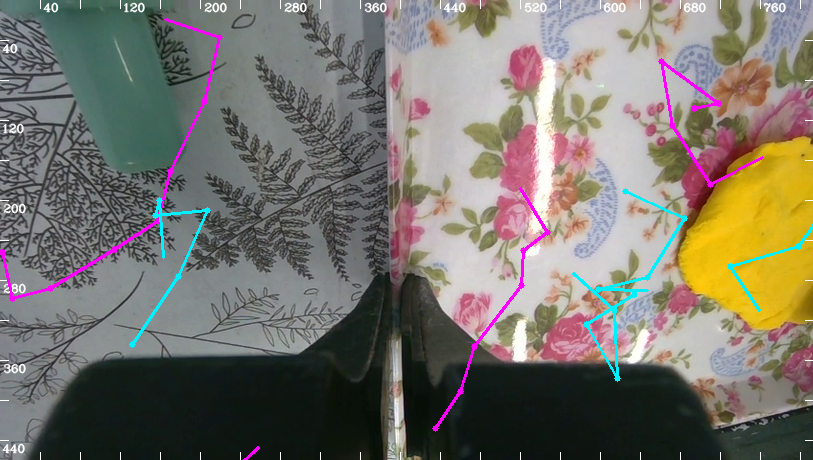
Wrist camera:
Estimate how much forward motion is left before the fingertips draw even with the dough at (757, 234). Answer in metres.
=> 0.027 m
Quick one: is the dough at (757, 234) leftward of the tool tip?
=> No
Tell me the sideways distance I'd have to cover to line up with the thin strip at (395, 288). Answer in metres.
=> 0.002 m left
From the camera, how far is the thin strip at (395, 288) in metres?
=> 0.126 m
